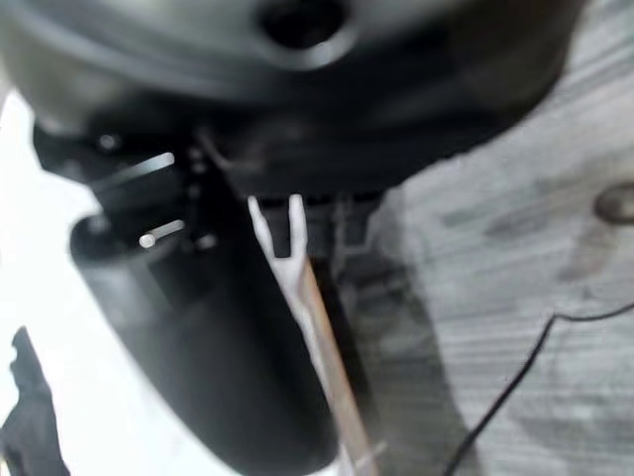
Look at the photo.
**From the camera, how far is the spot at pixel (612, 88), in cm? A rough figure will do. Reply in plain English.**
The spot at pixel (612, 88) sits 45 centimetres from the camera.

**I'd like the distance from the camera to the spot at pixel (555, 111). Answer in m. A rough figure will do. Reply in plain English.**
In camera coordinates, the spot at pixel (555, 111) has a depth of 0.51 metres.

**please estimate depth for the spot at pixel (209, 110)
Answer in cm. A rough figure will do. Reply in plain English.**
The camera sees the spot at pixel (209, 110) at a depth of 5 centimetres.

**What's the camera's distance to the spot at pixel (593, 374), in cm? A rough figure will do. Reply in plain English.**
Seen from the camera, the spot at pixel (593, 374) lies at a depth of 53 centimetres.

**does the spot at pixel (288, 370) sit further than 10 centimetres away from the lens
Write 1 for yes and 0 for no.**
0

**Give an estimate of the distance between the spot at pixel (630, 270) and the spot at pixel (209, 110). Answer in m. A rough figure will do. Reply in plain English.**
Straight-line distance, the spot at pixel (630, 270) to the spot at pixel (209, 110): 0.68 metres.

